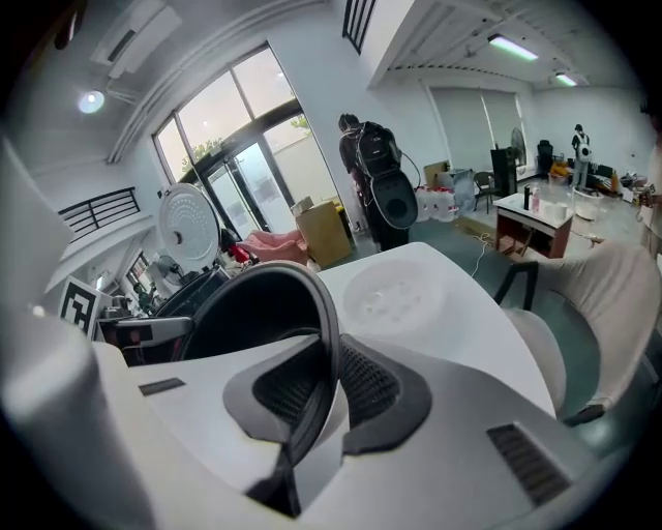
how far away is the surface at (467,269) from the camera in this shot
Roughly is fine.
4 ft
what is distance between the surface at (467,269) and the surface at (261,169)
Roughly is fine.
12 ft
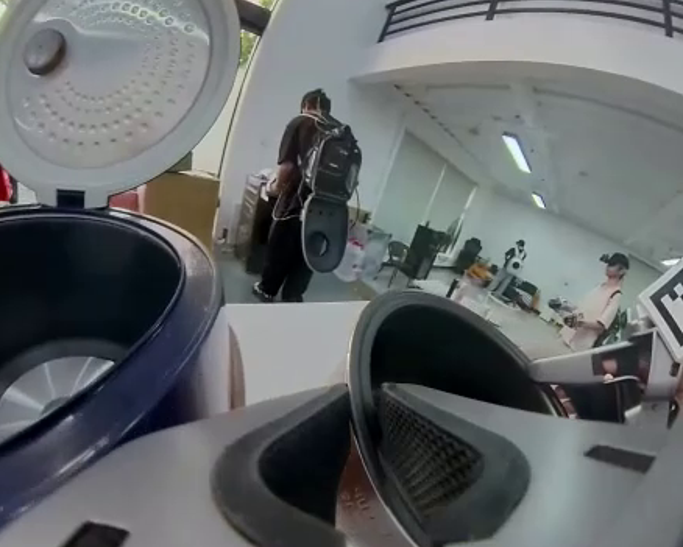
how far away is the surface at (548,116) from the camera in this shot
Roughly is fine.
6 ft
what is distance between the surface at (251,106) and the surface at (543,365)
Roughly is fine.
10 ft
